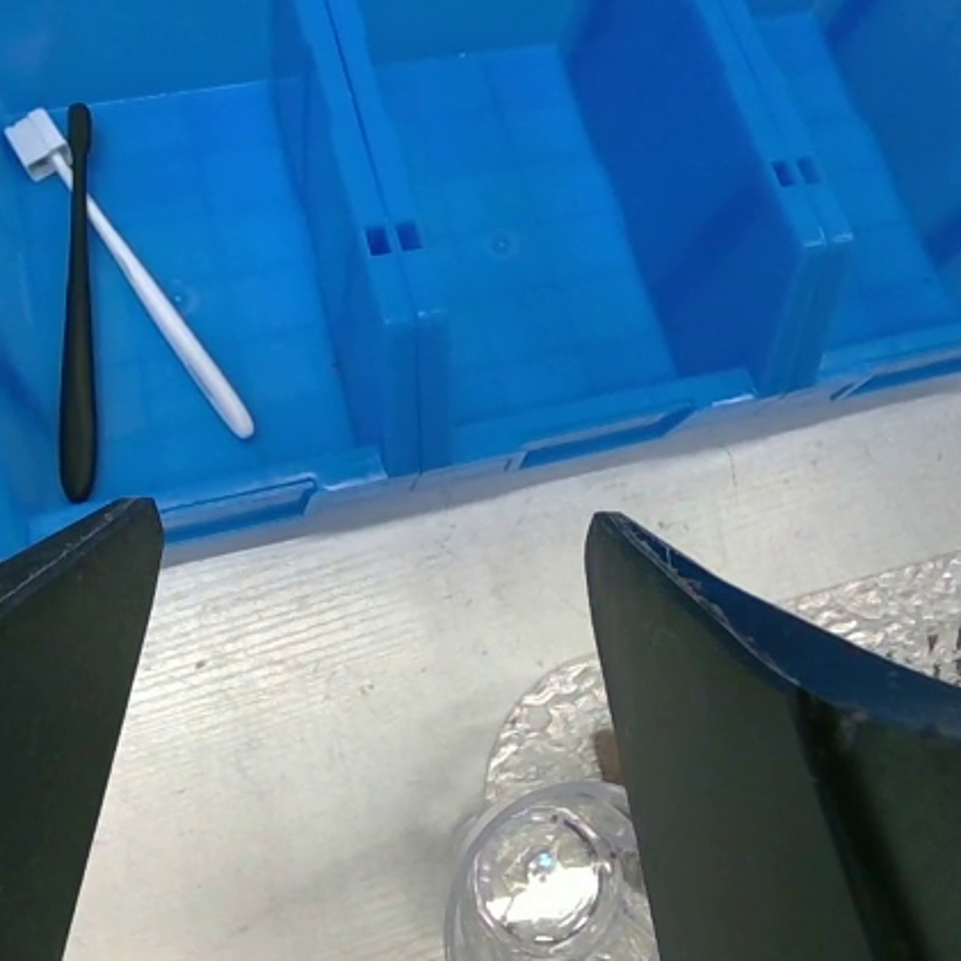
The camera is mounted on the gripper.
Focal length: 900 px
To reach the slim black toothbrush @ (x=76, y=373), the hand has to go left.
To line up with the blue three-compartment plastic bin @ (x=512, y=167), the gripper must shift right.
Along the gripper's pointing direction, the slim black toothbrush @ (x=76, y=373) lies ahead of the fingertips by seventeen centimetres.
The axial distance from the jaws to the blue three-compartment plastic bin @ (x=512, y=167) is twenty-nine centimetres.
